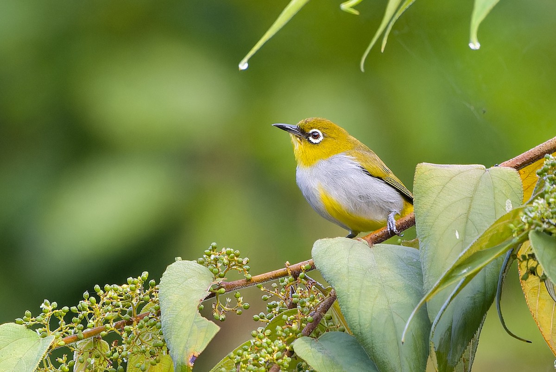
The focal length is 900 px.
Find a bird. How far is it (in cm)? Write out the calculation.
Location: (345, 177)
Endpoints: (277, 123), (400, 234)
Size in pixels = sqrt((400 - 277)**2 + (234 - 123)**2) = 166 px
Physical size ~ 7.6 cm
Distance = focal length * physical size / size in pixels = 900 * 7.6 / 166 = 41.2 cm
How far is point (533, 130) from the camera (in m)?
0.590
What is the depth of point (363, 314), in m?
0.221
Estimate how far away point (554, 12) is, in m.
0.592
